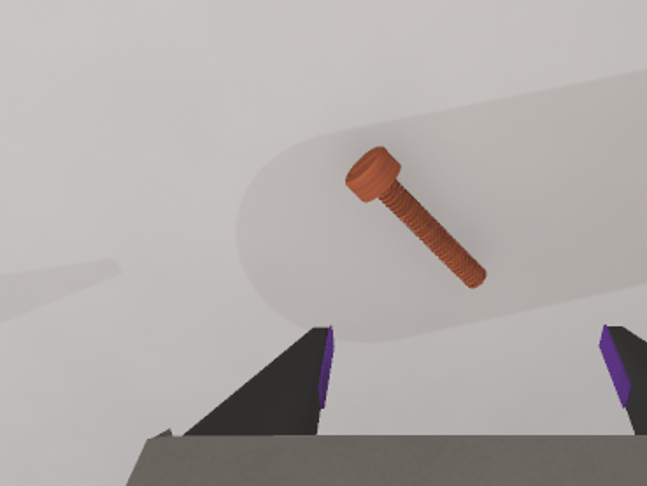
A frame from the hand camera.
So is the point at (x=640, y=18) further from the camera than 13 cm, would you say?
Yes
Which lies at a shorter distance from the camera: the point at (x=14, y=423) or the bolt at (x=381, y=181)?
The bolt at (x=381, y=181)
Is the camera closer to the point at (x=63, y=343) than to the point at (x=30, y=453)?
Yes
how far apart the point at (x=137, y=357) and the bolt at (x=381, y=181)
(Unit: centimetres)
15.2 cm
